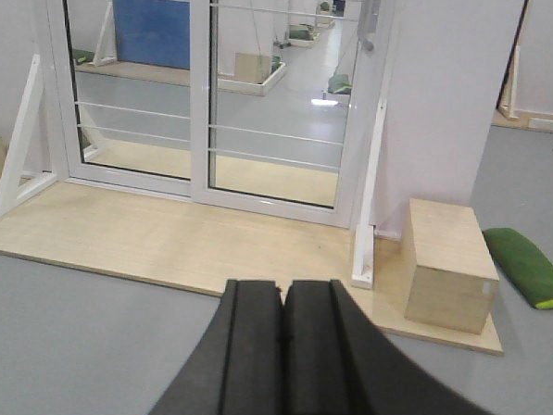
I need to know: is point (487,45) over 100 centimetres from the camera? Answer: yes
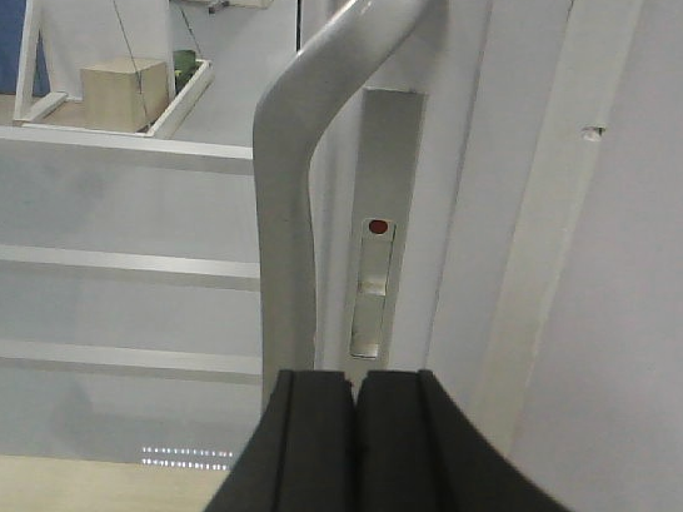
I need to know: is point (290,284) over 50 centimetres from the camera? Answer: no
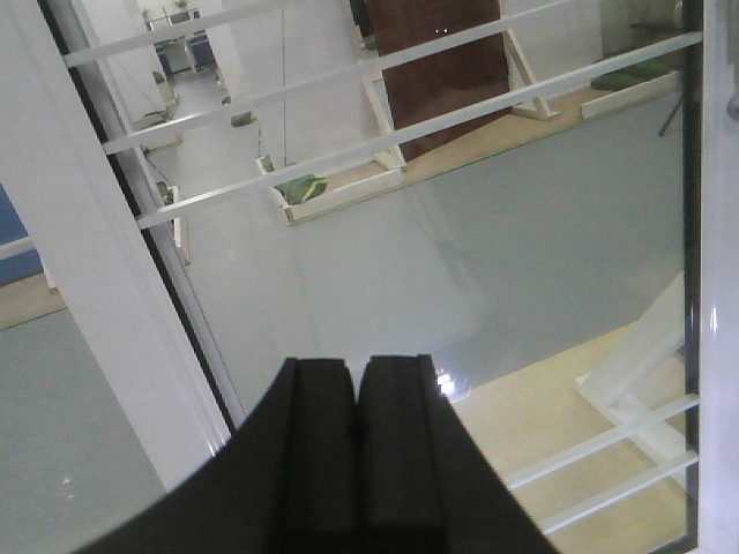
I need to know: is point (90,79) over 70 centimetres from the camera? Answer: no
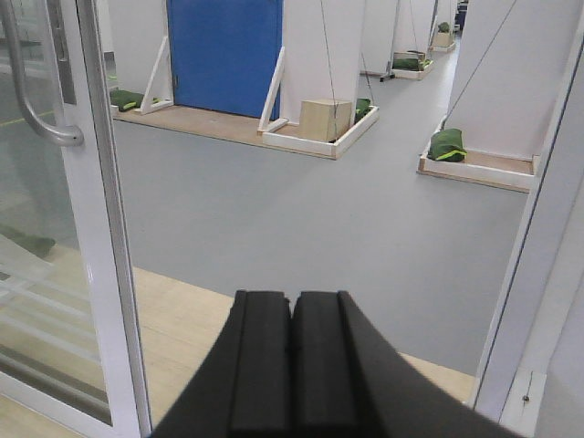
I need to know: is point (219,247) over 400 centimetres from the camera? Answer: no
